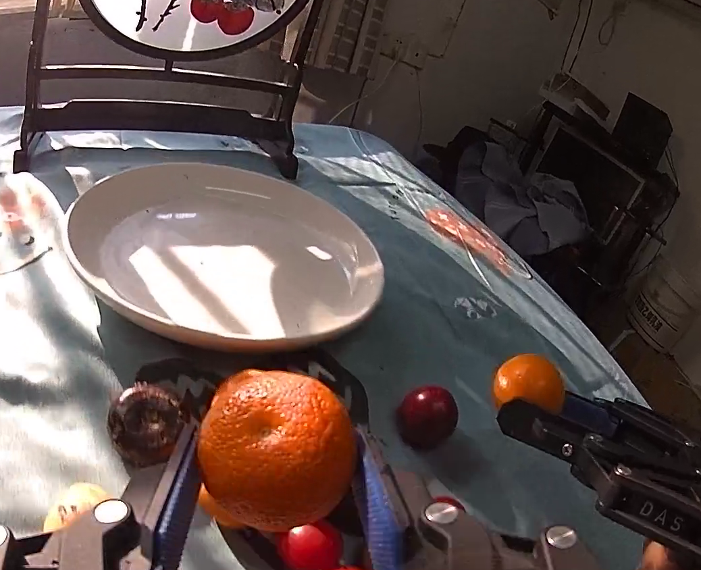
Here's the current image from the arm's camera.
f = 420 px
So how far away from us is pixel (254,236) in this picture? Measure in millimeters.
369
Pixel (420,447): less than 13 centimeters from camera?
Nope
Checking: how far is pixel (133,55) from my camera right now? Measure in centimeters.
85.1
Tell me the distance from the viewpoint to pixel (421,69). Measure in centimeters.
130.0
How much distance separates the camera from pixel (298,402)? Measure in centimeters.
9.9
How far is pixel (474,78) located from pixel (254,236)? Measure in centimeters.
138.3
